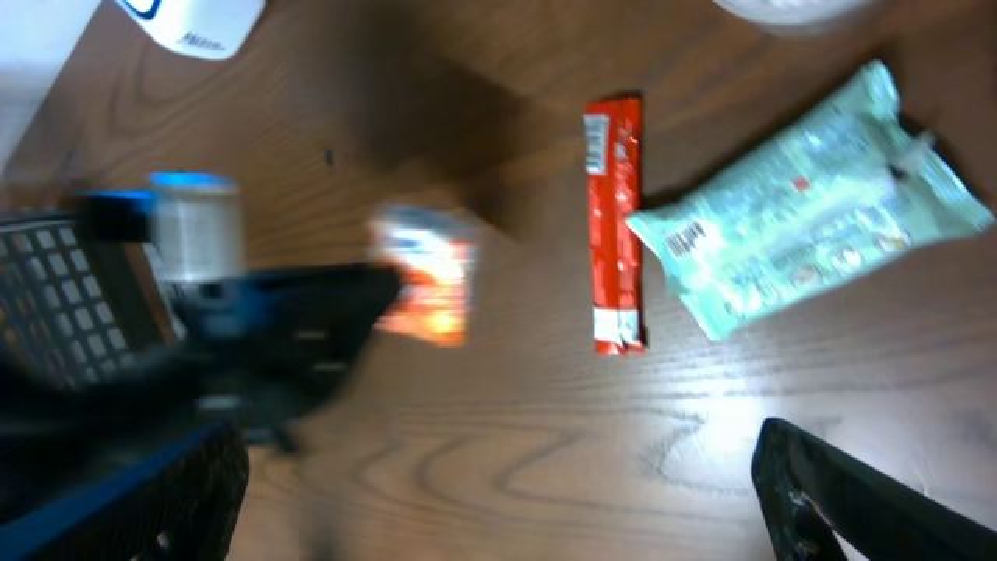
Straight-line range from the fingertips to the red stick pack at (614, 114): 23.6 cm.
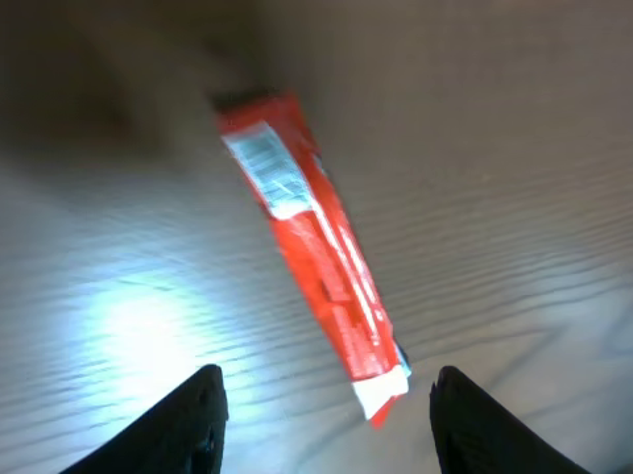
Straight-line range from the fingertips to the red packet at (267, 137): 8.2 cm.
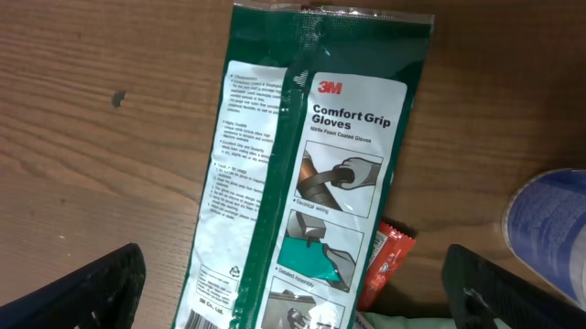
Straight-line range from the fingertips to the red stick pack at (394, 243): 14.0 cm.
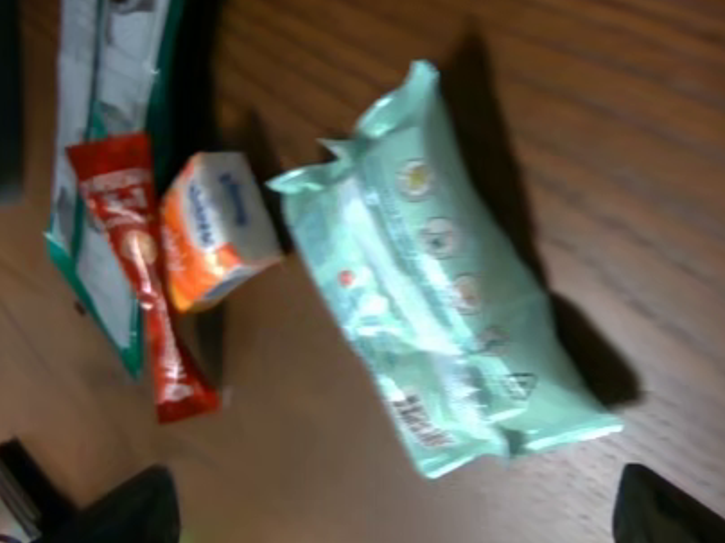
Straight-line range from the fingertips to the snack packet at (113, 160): 21.9 cm.
